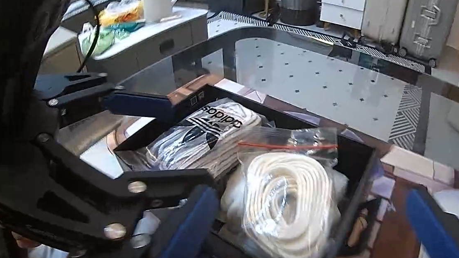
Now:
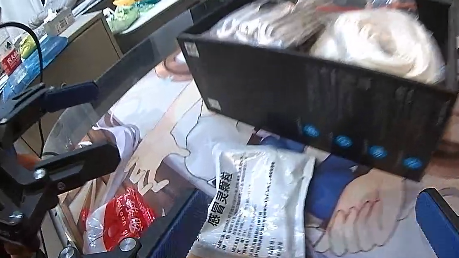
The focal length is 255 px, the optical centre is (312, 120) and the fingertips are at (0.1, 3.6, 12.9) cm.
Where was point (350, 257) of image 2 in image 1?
out of view
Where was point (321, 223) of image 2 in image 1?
out of view
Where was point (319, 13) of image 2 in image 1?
[240, 148]
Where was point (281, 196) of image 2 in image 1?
out of view
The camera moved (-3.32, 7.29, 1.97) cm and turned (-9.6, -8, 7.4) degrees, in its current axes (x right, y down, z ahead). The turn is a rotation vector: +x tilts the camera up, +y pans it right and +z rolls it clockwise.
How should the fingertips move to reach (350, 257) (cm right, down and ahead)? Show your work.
Same point in image 1: out of view, so can't triangulate
Depth ≈ 12.0 cm
Right of the camera ≈ 2.0 cm
Down from the camera ≈ 7.3 cm
Offset = (right, down, depth) - fingertips = (2.0, 7.3, 12.0) - (0.1, 3.6, 12.9) = (1.9, 3.7, -0.9) cm
If I closed now, would that point be between the fingertips? no
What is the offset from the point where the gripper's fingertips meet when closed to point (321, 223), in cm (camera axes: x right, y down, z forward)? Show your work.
Same point in image 1: out of view, so can't triangulate
Depth ≈ 13.5 cm
Right of the camera ≈ 0.5 cm
Down from the camera ≈ 5.8 cm
Offset = (right, down, depth) - fingertips = (0.5, 5.8, 13.5) - (0.1, 3.6, 12.9) = (0.4, 2.2, 0.6) cm
If I closed now, would that point be between the fingertips? no
